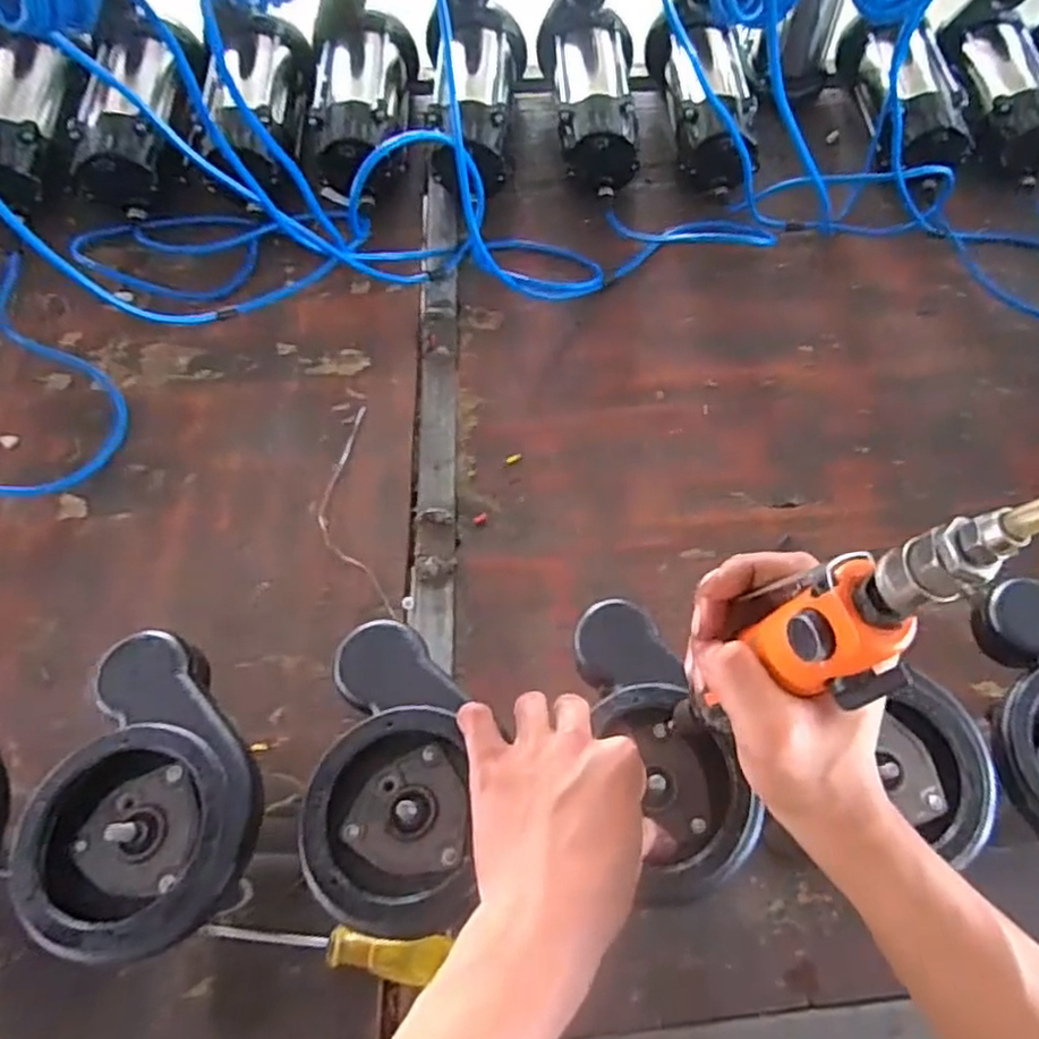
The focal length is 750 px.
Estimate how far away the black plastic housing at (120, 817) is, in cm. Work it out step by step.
Opposite edges: (201, 652), (50, 955)
Physical size ≈ 19.0 cm
Size in pixels = √((201 − 50)² + (955 − 652)²) = 339 px
Distance = focal length × physical size ÷ size in pixels = 750 × 19.0 ÷ 339 = 42.0 cm
